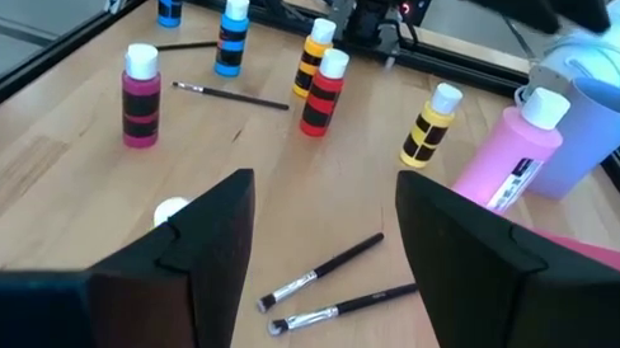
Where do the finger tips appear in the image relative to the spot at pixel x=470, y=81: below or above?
Below
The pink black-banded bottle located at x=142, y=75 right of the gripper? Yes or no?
No
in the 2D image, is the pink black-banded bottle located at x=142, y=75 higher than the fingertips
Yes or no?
Yes
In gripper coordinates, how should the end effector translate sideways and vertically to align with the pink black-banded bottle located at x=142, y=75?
Left by 5.5 inches / down by 1.4 inches
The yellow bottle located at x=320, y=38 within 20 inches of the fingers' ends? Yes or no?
Yes
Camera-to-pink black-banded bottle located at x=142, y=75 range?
14.1 inches
